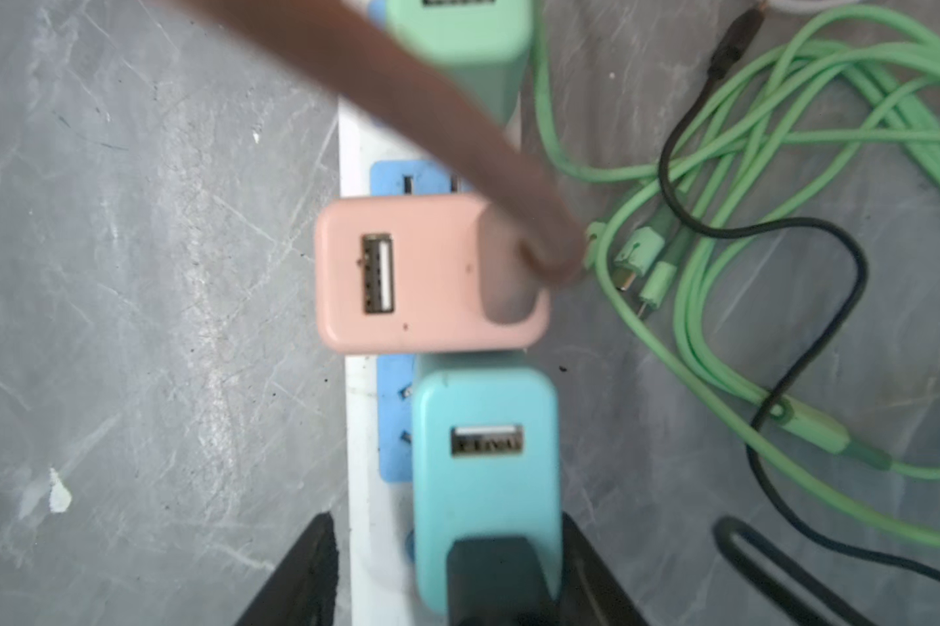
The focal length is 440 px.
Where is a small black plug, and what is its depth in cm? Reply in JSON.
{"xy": [496, 583], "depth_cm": 6.7}
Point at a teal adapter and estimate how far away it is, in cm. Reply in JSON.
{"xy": [483, 421], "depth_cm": 7.6}
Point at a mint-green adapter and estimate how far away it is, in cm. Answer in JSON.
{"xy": [455, 4], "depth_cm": 7.3}
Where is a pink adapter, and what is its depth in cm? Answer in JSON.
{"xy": [424, 273], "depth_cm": 7.3}
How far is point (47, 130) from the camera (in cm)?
14.6
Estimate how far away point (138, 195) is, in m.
0.147
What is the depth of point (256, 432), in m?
0.147
